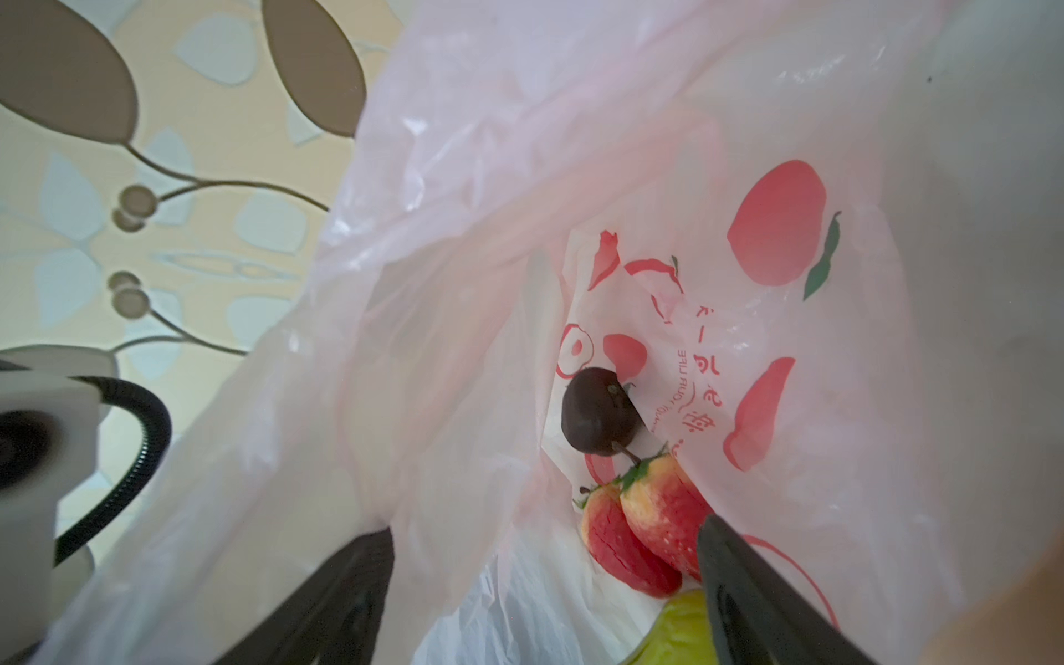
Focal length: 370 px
Question: Suppose the wrist-camera picture is spun 180 degrees. Of the strawberry near (622,555) or the dark purple fruit near (600,417), which ends up closer to the image's bottom?
Answer: The dark purple fruit

Question: If y counts upward from the bottom of the image, does max(y of the dark purple fruit near (600,417), y of the strawberry near (622,555)) equal the y of the dark purple fruit near (600,417)?
Answer: Yes

